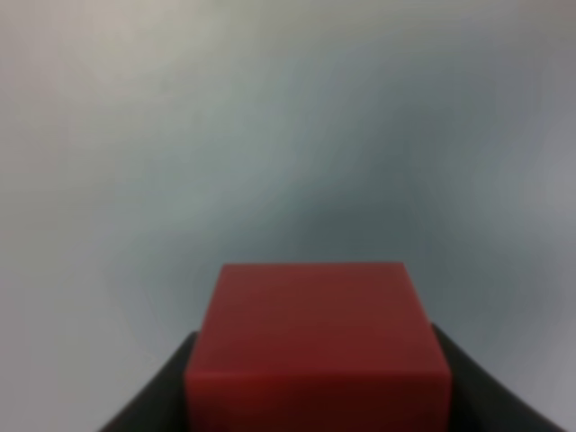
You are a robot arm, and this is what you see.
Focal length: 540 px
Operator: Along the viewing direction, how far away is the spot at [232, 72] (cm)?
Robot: 18.5 centimeters.
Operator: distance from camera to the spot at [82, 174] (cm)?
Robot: 19.0 centimeters.
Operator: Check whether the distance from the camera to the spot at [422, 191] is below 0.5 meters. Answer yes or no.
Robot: Yes.
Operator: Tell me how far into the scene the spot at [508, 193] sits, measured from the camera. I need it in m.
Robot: 0.210 meters.
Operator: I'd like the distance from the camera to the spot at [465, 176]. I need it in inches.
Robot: 8.1 inches.
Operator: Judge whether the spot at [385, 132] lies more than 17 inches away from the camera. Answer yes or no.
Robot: No.
